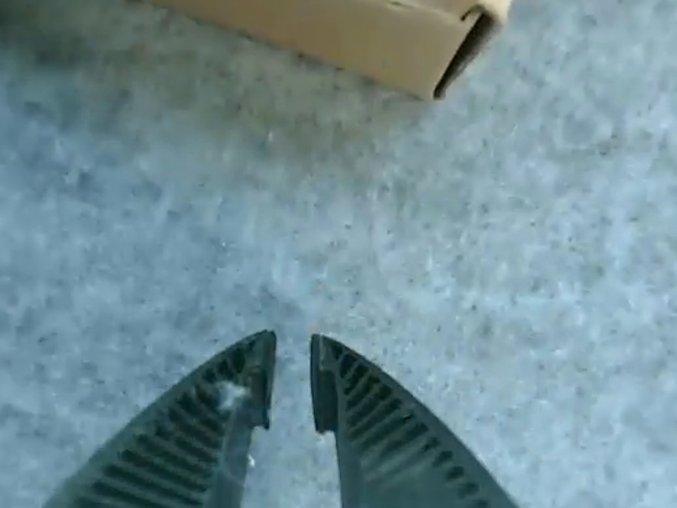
How far does the spot at (493, 218) lie from the point of view of this shot?
A. 141 millimeters B. 261 millimeters
A
What's the range from the camera to the spot at (88, 205)?
A. 51 millimeters B. 83 millimeters C. 135 millimeters
C
How far away does the spot at (588, 487) sit from the point where this was shot?
A. 64 millimeters B. 30 millimeters C. 135 millimeters D. 14 millimeters
C
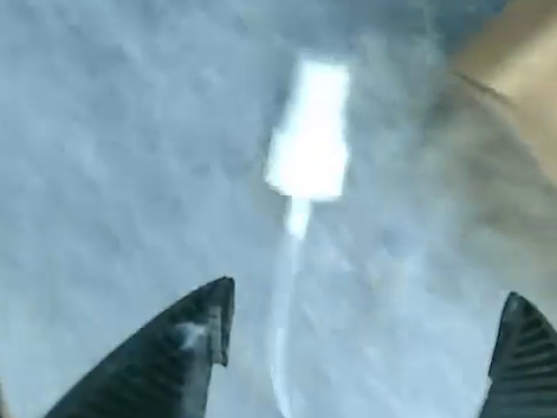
How far does the spot at (141, 141) lie from the point of view of this shot?
A. 171 millimeters B. 261 millimeters
A
What's the range from the camera to the spot at (107, 184)?
A. 100 millimeters B. 178 millimeters
B
How far away does the spot at (273, 233) sit from the point where this was shot?
A. 85 millimeters B. 269 millimeters C. 125 millimeters D. 184 millimeters
D
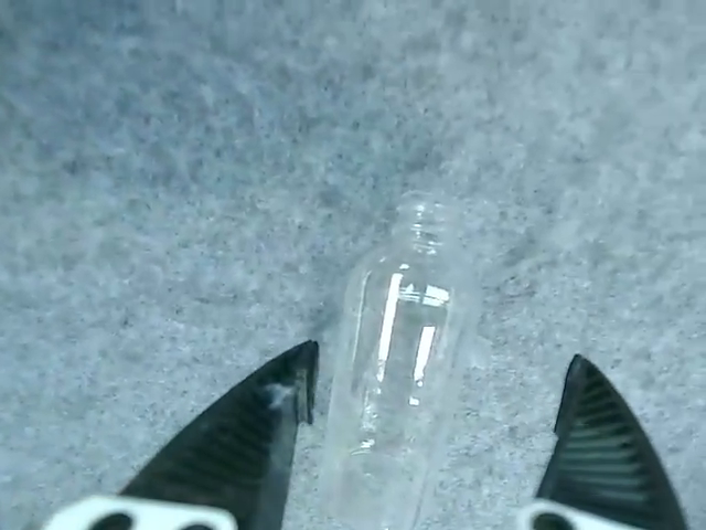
How far does the spot at (214, 201) lie from the point of view of this shot?
A. 161 millimeters B. 96 millimeters
A
What's the range from the camera to the spot at (295, 50)?
A. 147 millimeters B. 251 millimeters C. 428 millimeters D. 729 millimeters
A
How far away does the spot at (189, 127) sit from the point where this was shot?
A. 254 millimeters B. 153 millimeters C. 92 millimeters
B
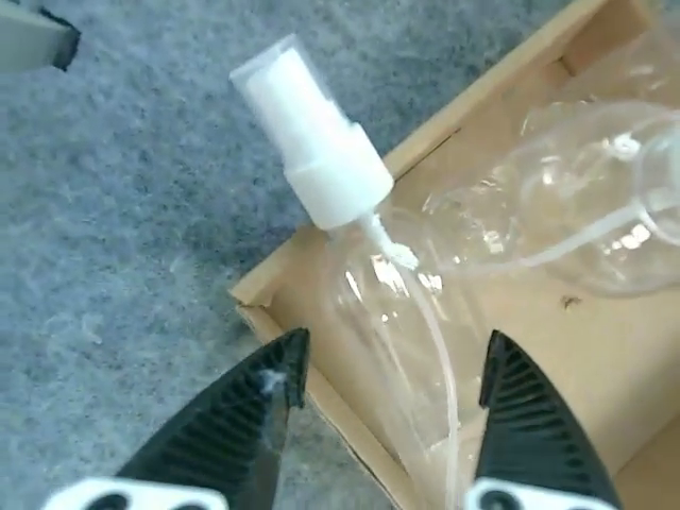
How far does the spot at (628, 427) lie from the point of view of this shot?
A. 290 millimeters B. 455 millimeters C. 185 millimeters D. 118 millimeters
C
What's the range from the camera to the spot at (296, 489)?
A. 170 millimeters B. 368 millimeters C. 541 millimeters D. 250 millimeters
A
How far away does the spot at (471, 277) sit from the point where this was shot?
A. 345 millimeters B. 671 millimeters C. 1303 millimeters D. 178 millimeters
D
